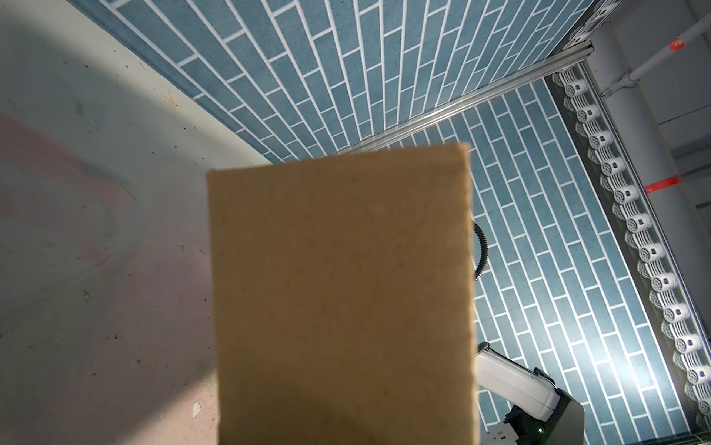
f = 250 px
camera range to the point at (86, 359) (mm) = 177
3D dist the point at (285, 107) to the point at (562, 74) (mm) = 830
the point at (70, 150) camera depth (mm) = 213
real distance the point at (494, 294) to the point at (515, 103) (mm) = 545
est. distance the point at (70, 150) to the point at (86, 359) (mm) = 164
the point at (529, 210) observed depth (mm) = 735
